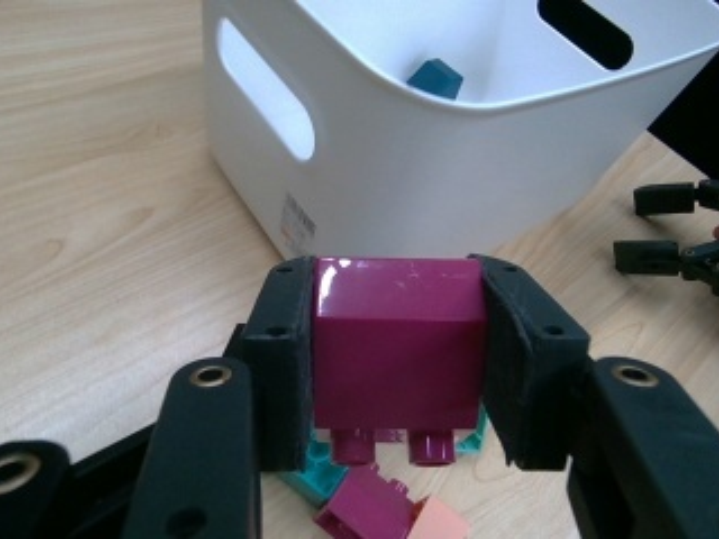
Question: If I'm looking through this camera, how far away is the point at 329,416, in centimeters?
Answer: approximately 9.6 centimeters

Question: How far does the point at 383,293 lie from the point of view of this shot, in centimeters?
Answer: approximately 9.5 centimeters

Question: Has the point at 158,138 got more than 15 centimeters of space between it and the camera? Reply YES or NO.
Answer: YES

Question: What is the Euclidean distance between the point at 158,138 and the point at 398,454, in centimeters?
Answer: approximately 24.4 centimeters

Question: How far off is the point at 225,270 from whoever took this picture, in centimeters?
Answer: approximately 27.1 centimeters

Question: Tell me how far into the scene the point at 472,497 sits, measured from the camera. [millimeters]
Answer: approximately 235 millimeters

